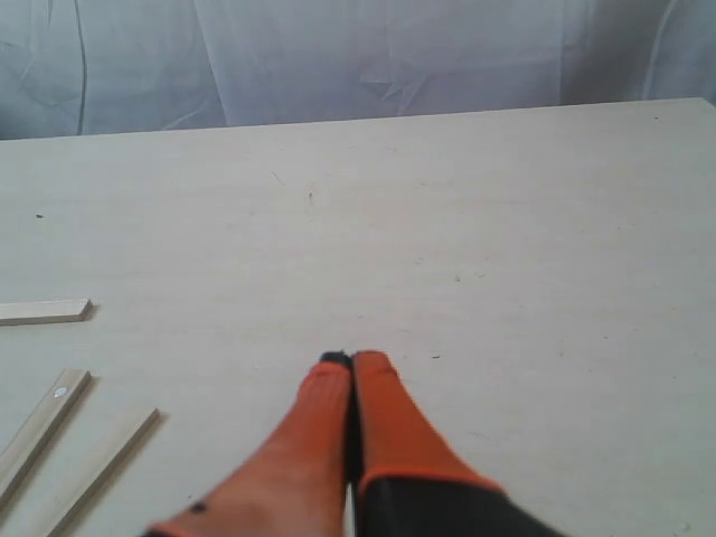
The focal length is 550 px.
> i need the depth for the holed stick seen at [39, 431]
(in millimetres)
329mm
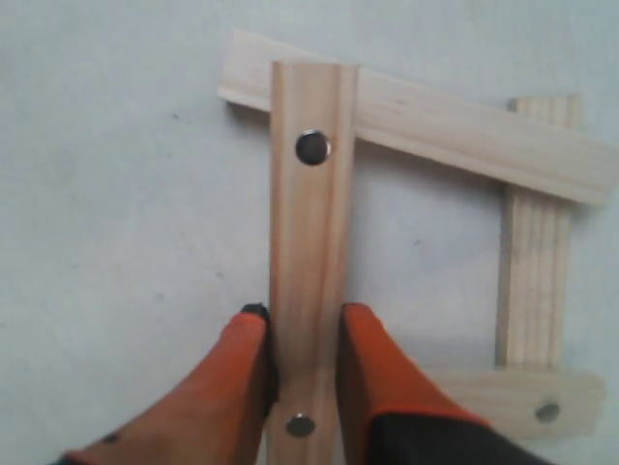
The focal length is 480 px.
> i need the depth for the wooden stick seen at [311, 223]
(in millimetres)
96mm
